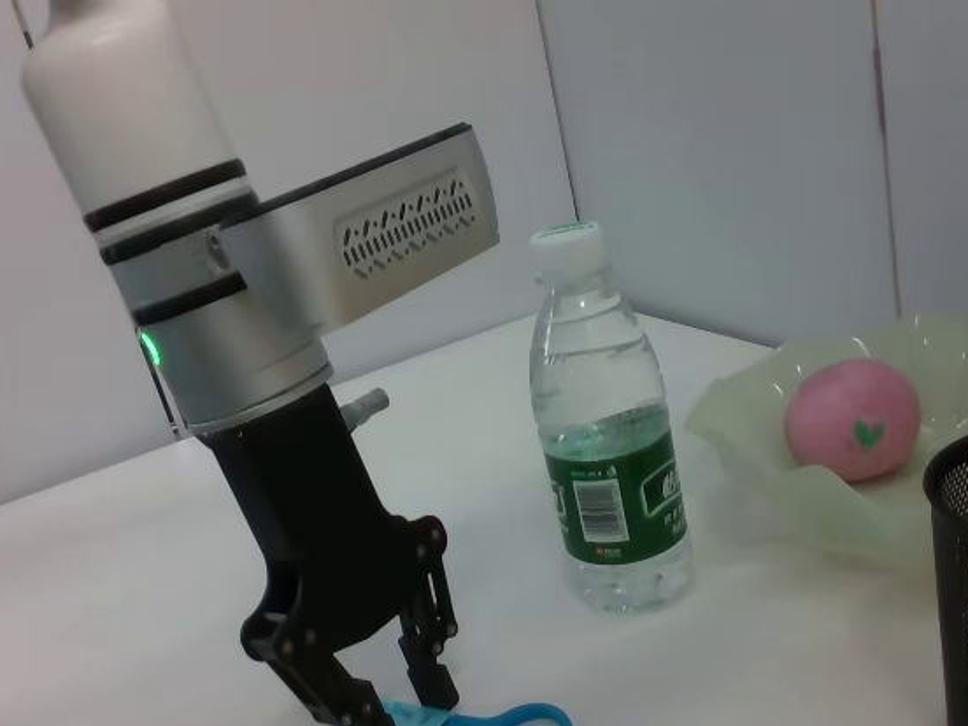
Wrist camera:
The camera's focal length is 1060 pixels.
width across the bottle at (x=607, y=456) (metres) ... 0.058
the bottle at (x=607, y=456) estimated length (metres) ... 0.179
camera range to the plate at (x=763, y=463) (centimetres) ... 54.3
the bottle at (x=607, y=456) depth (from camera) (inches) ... 18.2
